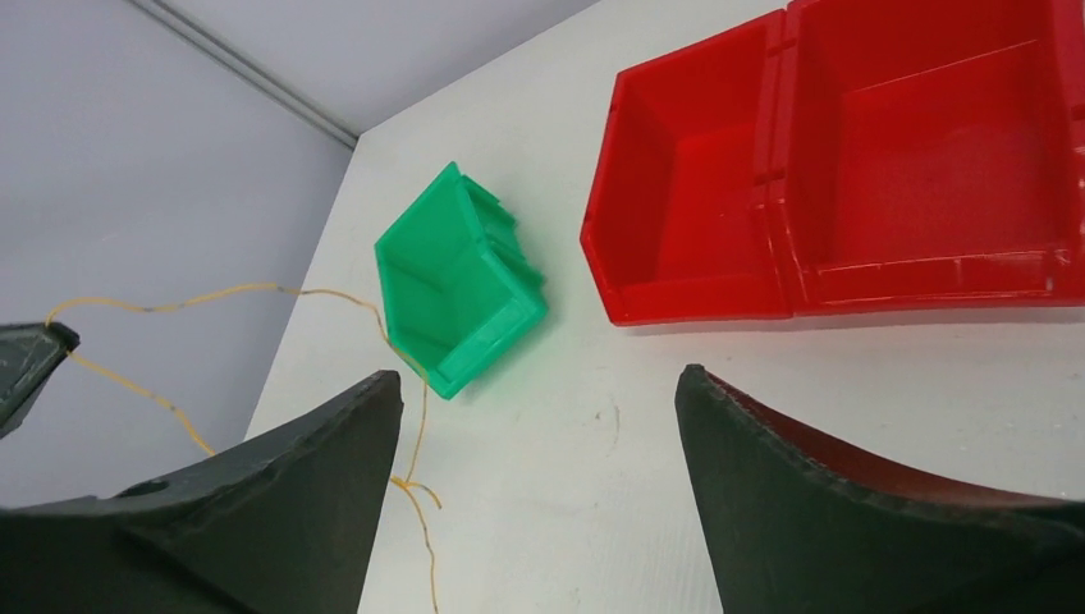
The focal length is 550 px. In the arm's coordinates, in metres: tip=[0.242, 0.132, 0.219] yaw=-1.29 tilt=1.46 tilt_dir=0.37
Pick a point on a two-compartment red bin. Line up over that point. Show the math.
Two-compartment red bin: pixel (842, 172)
Spot straight below the gripper: (796, 504)
Gap right in the image ≈ 0.074 m
Gap up in the image ≈ 0.188 m
Image right, in the arm's axes = (cos(yaw), sin(yaw)) = (cos(-1.29), sin(-1.29)) = (0.277, -0.961)
Image up, in the arm's axes = (-sin(yaw), cos(yaw)) = (0.961, 0.277)
Move = gap right · image right + gap up · image up = 0.074 · (0.277, -0.961) + 0.188 · (0.961, 0.277) = (0.201, -0.019) m
New position = tip + move = (0.242, 0.132) + (0.201, -0.019) = (0.443, 0.113) m
Distance to move = √(0.201² + (-0.019)²) = 0.202 m
Already lined up (within 0.02 m)? 0.202 ≥ 0.02, so no
